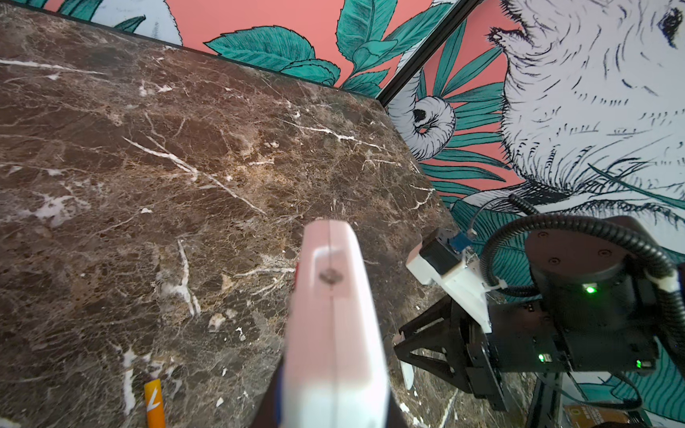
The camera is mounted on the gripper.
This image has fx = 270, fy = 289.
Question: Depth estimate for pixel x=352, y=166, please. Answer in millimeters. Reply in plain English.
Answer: From the lens, pixel x=352, y=166 is about 525 millimeters away.

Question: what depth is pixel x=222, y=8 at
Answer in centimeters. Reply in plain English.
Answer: Pixel x=222, y=8 lies at roughly 40.9 centimeters from the camera.

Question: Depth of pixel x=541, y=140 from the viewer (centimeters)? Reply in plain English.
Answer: From where the picture was taken, pixel x=541, y=140 is about 62.8 centimeters away.

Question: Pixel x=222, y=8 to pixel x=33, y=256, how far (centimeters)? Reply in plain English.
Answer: Measured point to point, pixel x=222, y=8 and pixel x=33, y=256 are 41.0 centimeters apart.

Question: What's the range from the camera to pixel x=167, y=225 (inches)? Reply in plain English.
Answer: Pixel x=167, y=225 appears at a camera distance of 10.2 inches.

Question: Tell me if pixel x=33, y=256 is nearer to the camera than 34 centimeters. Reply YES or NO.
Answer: YES

